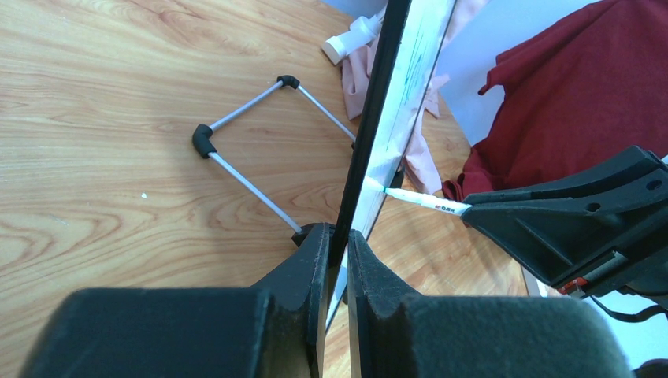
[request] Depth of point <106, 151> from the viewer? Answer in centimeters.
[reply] I'd estimate 18.5 centimeters.
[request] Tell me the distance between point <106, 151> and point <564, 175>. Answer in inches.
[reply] Somewhere around 23.9 inches.
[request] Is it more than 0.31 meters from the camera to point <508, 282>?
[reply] Yes.
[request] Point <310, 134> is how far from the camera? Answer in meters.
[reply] The camera is 0.338 meters from point <310, 134>.
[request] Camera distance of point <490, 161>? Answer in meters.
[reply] Depth: 0.717 meters.
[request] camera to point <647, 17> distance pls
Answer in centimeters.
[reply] About 52.4 centimeters from the camera.
